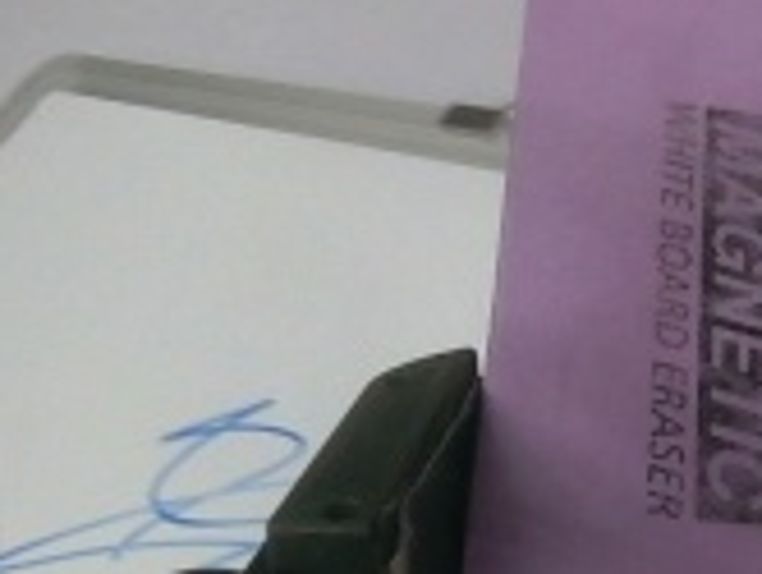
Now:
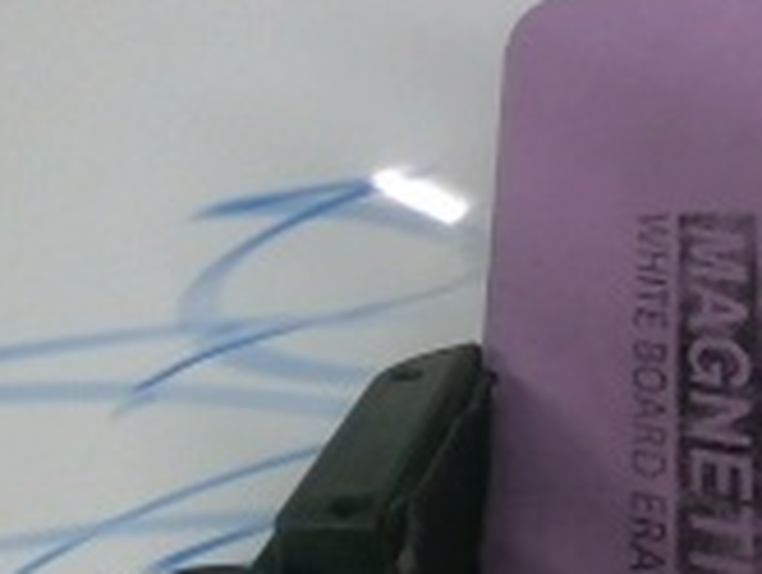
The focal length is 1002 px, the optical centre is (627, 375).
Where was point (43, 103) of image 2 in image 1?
[93, 387]
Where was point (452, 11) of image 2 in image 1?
[305, 295]
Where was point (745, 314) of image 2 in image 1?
moved
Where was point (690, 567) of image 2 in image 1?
moved
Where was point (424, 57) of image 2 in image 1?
[288, 326]
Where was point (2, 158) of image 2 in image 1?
[70, 422]
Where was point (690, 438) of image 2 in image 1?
moved
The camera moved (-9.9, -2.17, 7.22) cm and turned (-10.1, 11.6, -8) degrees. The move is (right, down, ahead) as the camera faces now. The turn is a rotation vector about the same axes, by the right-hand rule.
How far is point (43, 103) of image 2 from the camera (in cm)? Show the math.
Match in image 1: (93, 387)
Lens distortion: small
Without the rotation = (93, 387) rotated by (10.1, -11.6, 8) degrees = (-202, 93)
Disparity in x = -202 - 43 = -245 px
Pixels from centre = -202 - 627 = -829 px
Depth = (focal length * move right - pixels from centre * move ahead) / disparity = (1002 * (-9.9) - (-829) * 7.22) / (-245) = (-9919.8 - (-5985.38)) / (-245) = -3934.42 / (-245) = 16.1 cm
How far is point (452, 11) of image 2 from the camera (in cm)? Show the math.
Match in image 1: (305, 295)
Lens distortion: small
Without the rotation = (305, 295) rotated by (10.1, -11.6, 8) degrees = (75, 30)
Disparity in x = 75 - 452 = -377 px
Pixels from centre = 75 - 627 = -552 px
Depth = (focal length * move right - pixels from centre * move ahead) / disparity = (1002 * (-9.9) - (-552) * 7.22) / (-377) = (-9919.8 - (-3985.44)) / (-377) = -5934.36 / (-377) = 15.7 cm
